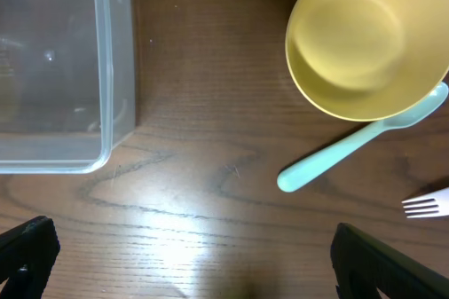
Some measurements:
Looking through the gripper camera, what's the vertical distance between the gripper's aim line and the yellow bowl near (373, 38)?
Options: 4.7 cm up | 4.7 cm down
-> 4.7 cm up
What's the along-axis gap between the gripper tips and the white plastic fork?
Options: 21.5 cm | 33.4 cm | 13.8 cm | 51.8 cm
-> 13.8 cm
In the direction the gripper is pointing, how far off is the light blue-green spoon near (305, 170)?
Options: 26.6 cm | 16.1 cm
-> 16.1 cm
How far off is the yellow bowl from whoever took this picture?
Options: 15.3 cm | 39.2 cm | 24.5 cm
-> 24.5 cm
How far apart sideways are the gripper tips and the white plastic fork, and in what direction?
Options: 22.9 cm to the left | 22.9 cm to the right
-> 22.9 cm to the right
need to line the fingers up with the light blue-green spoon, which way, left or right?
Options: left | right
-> right
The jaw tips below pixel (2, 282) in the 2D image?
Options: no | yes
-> no
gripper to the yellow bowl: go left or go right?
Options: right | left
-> right
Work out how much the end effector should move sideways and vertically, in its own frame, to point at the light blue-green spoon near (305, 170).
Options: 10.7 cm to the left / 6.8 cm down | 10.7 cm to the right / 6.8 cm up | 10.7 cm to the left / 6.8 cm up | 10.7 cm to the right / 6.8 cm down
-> 10.7 cm to the right / 6.8 cm down
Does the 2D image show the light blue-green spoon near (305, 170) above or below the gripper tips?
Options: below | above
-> above
